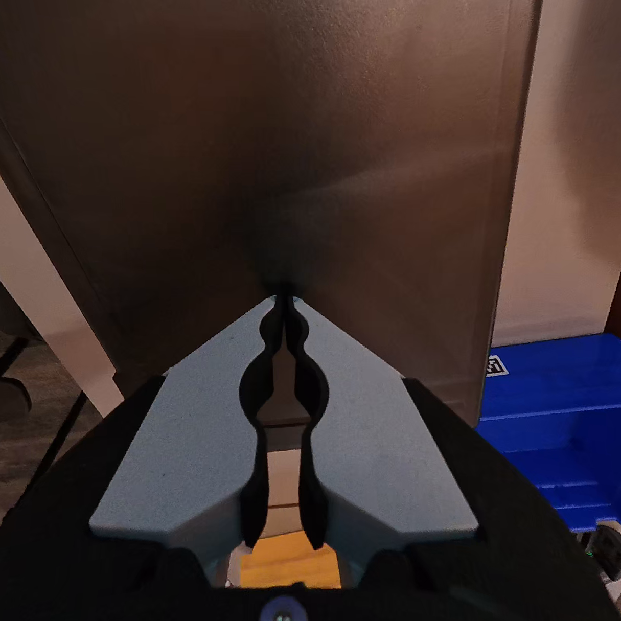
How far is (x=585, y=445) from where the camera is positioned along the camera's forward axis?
0.512 metres

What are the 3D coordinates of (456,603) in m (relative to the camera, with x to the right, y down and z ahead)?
(0.018, 0.037, 0.051)

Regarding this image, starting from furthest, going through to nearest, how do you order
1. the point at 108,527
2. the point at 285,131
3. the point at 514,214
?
the point at 514,214 > the point at 285,131 > the point at 108,527

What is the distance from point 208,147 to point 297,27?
3.8cm

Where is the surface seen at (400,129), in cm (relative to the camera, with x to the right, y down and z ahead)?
(2.5, -5.1, 12.3)

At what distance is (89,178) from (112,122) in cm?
2.0

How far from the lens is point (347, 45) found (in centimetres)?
11.1

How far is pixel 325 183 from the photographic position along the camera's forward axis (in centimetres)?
13.1

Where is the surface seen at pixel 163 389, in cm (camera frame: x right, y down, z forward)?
(-3.3, 1.8, 8.8)

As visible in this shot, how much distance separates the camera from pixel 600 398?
36.1 cm

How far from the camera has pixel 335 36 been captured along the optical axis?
110 mm

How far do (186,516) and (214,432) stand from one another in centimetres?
1.8

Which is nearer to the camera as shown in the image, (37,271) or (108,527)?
(108,527)

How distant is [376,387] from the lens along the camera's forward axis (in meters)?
0.092

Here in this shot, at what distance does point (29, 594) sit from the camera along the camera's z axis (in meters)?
0.051

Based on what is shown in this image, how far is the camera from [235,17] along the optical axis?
0.107 m

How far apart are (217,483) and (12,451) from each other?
2.197 metres

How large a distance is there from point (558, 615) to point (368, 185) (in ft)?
0.365

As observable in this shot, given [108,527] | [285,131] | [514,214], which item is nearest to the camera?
[108,527]

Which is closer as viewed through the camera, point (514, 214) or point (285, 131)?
point (285, 131)

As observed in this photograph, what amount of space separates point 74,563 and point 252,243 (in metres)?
0.106

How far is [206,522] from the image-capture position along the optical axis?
6.4 centimetres
